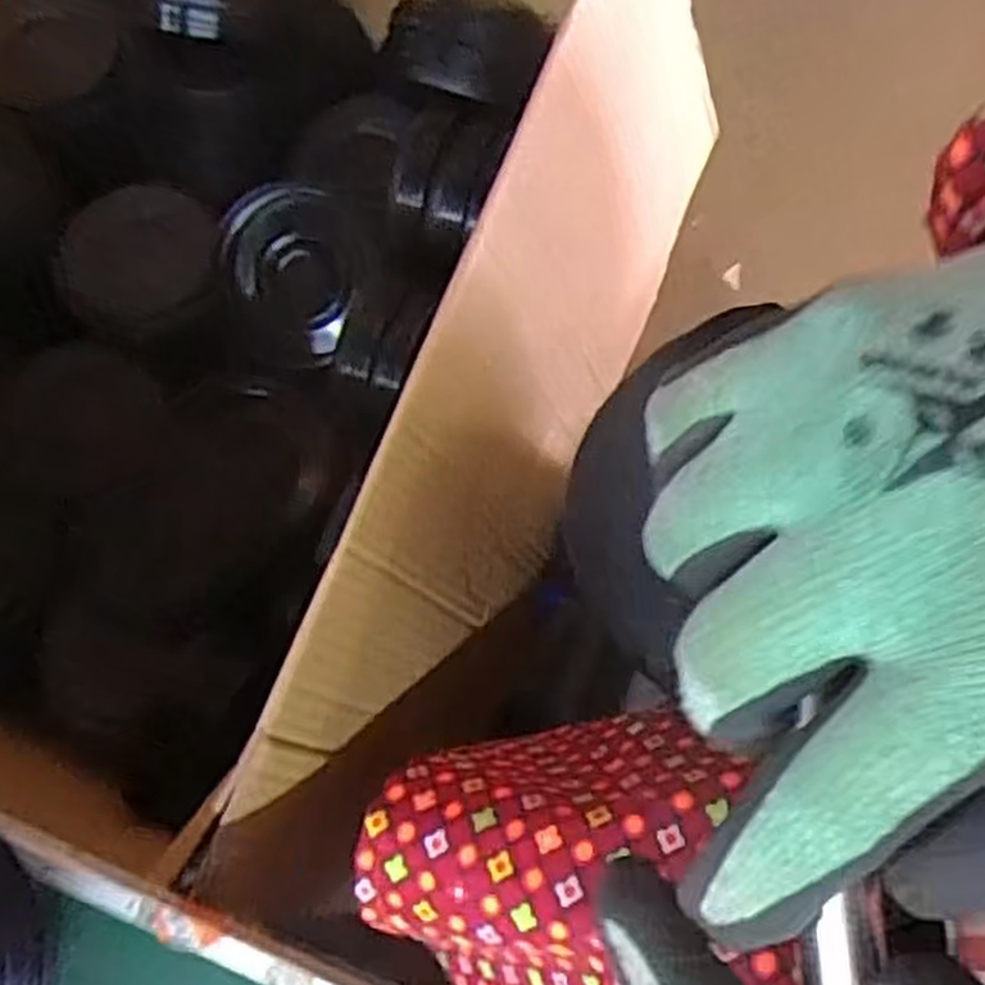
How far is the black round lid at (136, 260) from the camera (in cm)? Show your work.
Edges: (60, 243), (217, 243)
Actual size ≈ 11.1 cm
Apparent size = 217 - 60 = 157 px
Focal length ≈ 940 px
Depth = focal length · actual size / apparent size = 940 · 11.1 / 157 = 66.5 cm
